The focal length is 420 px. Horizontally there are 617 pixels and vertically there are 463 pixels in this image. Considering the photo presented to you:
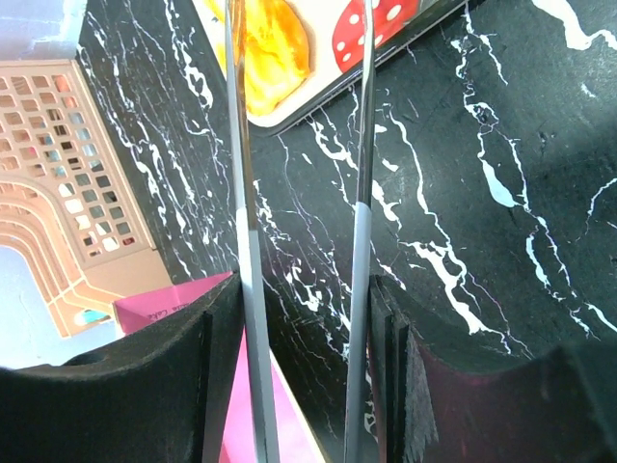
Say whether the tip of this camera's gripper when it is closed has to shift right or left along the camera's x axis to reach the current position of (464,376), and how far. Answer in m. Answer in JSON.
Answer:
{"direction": "right", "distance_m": 0.021}

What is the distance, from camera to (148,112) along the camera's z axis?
1.429ft

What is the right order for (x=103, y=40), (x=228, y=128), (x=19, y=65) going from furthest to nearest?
(x=19, y=65) → (x=103, y=40) → (x=228, y=128)

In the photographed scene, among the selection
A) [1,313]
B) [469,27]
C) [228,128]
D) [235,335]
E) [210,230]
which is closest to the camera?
[235,335]

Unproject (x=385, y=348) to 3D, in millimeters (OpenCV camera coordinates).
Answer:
(21, 32, 111)

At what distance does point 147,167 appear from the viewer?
1.575 feet

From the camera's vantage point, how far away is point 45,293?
0.72 metres

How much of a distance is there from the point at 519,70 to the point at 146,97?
0.36 meters

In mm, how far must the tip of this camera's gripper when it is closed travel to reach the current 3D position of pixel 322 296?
180

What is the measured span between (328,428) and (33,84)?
1.645ft

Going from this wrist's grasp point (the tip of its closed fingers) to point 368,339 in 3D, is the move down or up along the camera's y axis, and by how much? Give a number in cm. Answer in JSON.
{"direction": "down", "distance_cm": 1.8}

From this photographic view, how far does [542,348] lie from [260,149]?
0.757 ft

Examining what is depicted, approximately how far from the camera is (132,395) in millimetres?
62

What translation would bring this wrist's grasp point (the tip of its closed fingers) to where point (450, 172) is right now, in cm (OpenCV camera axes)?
(7.6, -5.0, 6.7)

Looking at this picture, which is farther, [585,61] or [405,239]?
[405,239]

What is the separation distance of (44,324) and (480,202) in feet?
2.60

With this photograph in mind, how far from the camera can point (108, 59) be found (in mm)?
464

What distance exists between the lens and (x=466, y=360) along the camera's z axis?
69 mm

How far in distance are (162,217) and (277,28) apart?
1.005 ft

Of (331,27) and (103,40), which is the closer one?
(331,27)

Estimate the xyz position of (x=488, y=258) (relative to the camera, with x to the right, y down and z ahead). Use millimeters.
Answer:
(95, 15, 216)

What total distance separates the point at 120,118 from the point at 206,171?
0.17m

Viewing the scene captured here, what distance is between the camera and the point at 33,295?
75.3 centimetres

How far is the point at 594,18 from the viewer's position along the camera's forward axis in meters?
0.15

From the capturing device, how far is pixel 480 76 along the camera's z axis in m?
0.19

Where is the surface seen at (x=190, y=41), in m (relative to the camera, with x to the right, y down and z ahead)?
(-0.096, -0.155, 0.346)

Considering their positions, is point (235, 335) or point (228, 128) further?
point (228, 128)
